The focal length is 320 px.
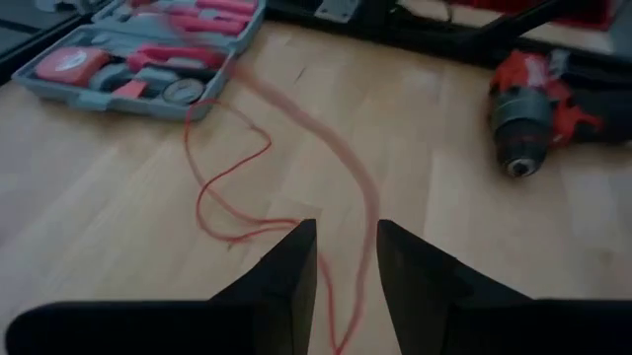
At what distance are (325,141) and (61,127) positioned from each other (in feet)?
0.875

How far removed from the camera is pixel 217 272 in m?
0.237

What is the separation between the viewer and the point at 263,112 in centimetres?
34.9

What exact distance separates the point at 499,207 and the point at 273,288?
285 mm

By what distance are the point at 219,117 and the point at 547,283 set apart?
0.333 metres

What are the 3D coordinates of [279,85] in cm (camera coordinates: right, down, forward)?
(-4.6, -11.4, 38.2)

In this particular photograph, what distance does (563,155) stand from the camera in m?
0.336

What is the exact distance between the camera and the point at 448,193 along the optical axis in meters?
0.295

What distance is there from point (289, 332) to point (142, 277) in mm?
214

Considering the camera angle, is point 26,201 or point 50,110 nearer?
point 26,201

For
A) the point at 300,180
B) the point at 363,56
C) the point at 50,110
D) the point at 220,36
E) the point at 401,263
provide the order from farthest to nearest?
the point at 363,56
the point at 220,36
the point at 50,110
the point at 300,180
the point at 401,263

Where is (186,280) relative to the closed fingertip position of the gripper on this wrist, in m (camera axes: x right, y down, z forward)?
(-0.106, 0.054, 0.122)

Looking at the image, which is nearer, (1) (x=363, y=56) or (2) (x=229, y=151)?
(2) (x=229, y=151)

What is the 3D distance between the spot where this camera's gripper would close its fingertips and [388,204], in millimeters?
181

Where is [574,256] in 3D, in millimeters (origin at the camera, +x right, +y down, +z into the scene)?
(211, 63, 261)

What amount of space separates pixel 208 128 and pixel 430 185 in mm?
228

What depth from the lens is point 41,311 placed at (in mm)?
35

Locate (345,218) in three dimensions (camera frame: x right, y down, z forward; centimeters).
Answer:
(2.3, 3.2, 27.2)

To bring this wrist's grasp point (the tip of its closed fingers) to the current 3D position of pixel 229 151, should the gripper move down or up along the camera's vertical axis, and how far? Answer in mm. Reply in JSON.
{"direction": "up", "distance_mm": 47}

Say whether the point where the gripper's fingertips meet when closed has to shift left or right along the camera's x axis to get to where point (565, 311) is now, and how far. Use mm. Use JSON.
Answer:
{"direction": "right", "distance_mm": 18}

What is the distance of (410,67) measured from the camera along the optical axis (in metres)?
0.423

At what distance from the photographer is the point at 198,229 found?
0.258 meters

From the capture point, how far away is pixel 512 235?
10.65 inches

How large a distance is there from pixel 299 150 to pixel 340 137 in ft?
0.151

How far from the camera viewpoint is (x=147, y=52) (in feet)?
1.222

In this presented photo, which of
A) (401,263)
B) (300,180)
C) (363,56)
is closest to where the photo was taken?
(401,263)

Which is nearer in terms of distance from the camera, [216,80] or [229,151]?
[229,151]
